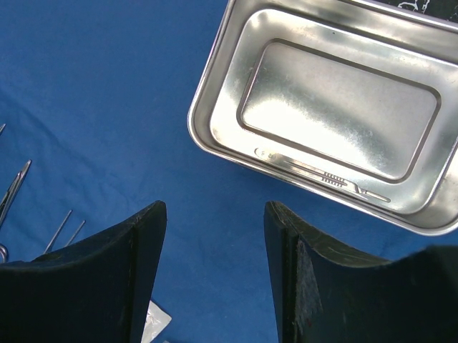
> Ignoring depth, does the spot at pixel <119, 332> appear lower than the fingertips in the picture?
Yes.
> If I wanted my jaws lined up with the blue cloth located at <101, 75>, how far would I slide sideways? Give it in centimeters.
12.8 centimeters to the left.
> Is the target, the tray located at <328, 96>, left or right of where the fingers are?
Right.
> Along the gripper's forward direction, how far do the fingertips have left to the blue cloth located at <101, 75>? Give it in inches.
7.8 inches.
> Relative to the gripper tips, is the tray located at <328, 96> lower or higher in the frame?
Higher.
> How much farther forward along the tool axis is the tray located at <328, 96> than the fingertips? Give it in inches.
5.7 inches.
